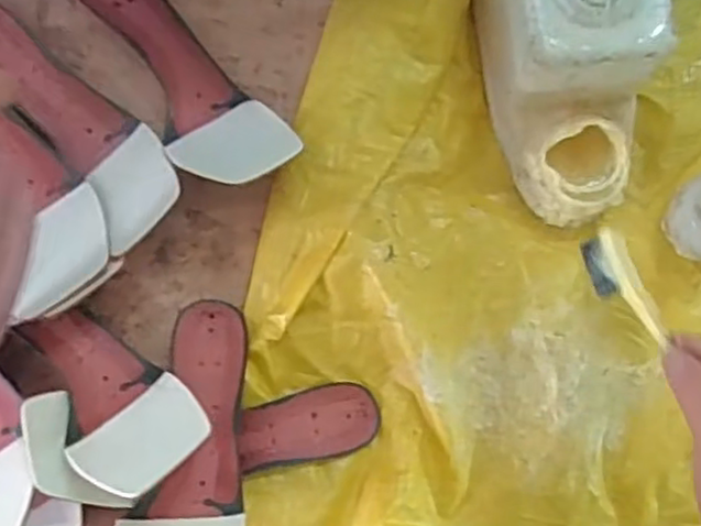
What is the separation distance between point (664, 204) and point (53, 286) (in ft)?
1.539

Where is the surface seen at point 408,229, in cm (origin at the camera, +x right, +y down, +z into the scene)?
(4.5, -2.5, 57.2)

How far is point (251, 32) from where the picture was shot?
624 millimetres

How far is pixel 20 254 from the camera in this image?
482 millimetres

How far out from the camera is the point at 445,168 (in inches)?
23.29

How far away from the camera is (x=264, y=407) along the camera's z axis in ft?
1.866

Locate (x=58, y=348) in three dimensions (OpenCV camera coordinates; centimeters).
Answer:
(-20.3, 6.1, 54.8)

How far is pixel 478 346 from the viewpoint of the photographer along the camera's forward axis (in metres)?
0.574

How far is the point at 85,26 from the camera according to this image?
24.28 inches

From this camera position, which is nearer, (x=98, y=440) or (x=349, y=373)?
(x=98, y=440)

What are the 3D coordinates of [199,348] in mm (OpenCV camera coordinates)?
(-112, 65, 574)

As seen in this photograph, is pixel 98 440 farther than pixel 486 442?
No

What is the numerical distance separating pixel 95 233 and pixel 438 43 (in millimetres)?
290

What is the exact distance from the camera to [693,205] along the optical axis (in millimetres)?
559

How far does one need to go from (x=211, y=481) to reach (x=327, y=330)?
139 mm

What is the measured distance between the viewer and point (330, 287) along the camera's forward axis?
1.867 feet

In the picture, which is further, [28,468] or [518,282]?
[518,282]

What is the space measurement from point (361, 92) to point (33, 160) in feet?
0.808

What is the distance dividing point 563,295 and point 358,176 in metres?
0.187

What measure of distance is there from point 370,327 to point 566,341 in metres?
0.153

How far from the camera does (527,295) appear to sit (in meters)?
0.584
